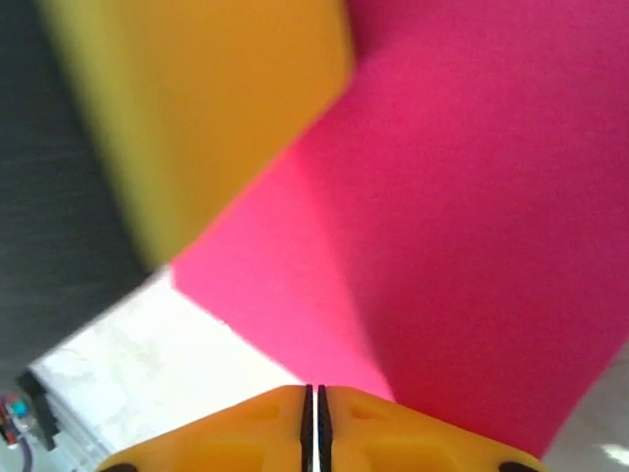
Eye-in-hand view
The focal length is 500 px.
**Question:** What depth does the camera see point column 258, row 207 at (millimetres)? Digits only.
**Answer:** 103

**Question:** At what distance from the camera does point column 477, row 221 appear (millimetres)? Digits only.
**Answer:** 72

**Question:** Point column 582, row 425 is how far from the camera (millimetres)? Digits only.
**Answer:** 77

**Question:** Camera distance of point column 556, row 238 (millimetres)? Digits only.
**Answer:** 66

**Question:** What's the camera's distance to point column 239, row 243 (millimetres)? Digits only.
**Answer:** 113

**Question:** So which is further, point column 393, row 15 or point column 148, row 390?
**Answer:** point column 148, row 390

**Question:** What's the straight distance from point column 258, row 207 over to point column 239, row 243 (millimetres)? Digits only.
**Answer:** 14

